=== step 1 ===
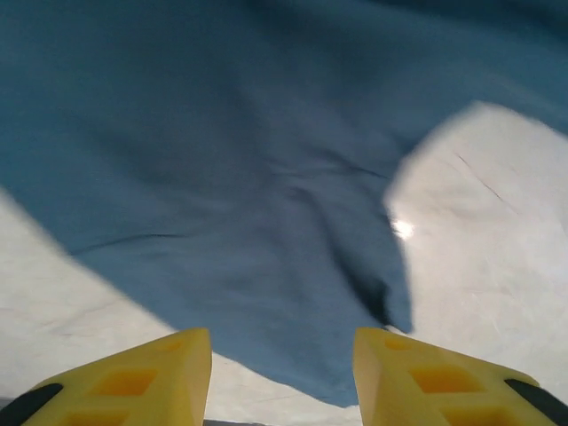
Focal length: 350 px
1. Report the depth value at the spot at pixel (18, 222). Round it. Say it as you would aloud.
sixteen centimetres
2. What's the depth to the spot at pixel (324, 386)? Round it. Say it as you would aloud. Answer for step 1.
twenty-three centimetres
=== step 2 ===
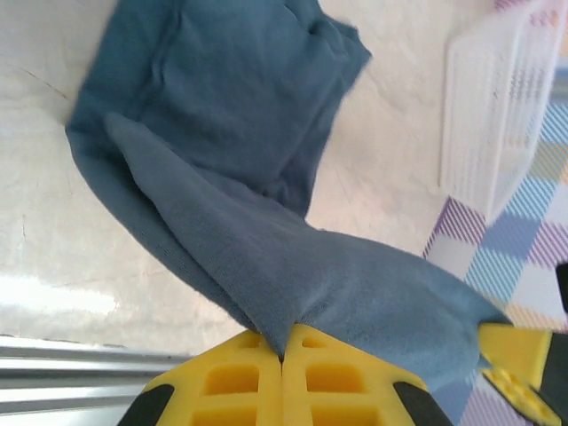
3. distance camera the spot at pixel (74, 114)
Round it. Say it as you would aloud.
twenty-one centimetres
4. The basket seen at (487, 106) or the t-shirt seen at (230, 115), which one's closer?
the t-shirt
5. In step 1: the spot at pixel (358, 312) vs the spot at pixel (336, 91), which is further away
the spot at pixel (358, 312)
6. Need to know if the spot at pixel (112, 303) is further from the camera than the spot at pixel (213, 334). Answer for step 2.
no
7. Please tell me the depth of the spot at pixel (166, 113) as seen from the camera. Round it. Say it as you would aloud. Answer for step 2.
twenty-five centimetres
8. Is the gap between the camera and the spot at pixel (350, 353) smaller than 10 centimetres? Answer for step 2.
yes
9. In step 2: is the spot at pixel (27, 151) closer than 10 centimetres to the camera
no
